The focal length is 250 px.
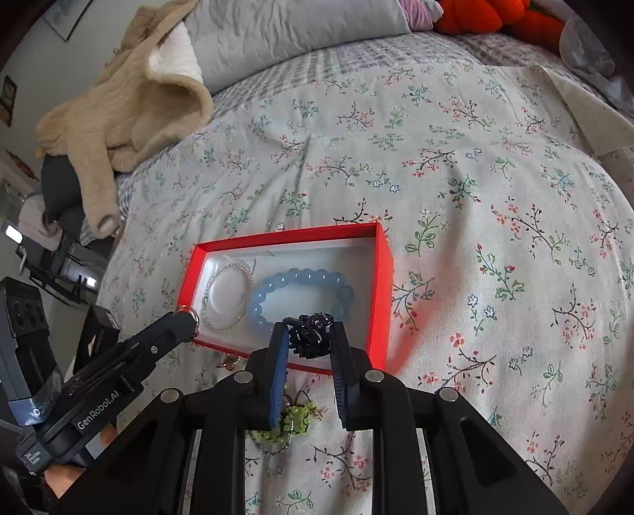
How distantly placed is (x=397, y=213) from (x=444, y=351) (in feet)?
0.41

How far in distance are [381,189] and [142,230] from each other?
49.4cm

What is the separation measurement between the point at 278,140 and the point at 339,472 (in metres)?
0.42

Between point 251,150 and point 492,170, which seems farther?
point 251,150

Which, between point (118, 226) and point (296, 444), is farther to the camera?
point (118, 226)

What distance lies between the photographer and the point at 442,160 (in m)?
0.22

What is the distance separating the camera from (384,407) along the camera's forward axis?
60 millimetres

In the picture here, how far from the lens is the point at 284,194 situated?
28.4cm

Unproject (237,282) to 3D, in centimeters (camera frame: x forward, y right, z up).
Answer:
(21.3, -7.2, -2.2)

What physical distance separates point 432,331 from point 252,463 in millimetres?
194

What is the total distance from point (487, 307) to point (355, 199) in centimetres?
15.6

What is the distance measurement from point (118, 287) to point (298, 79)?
1.785 feet

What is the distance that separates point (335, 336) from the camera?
4.15 inches

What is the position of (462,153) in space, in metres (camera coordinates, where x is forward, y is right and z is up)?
(0.211, 0.155, 0.112)

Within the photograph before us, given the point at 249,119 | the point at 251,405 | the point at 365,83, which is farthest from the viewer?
the point at 249,119

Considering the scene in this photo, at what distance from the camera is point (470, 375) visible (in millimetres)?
133

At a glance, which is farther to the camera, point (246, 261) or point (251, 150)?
point (251, 150)

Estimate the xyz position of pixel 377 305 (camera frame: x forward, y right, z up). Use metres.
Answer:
(0.134, 0.034, -0.027)

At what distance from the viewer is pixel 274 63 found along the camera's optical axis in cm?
52.1

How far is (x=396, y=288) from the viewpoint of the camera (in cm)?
18.8

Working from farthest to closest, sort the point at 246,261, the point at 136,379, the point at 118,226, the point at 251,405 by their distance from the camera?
1. the point at 118,226
2. the point at 246,261
3. the point at 136,379
4. the point at 251,405

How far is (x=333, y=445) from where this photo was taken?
145mm

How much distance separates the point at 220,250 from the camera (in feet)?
0.75
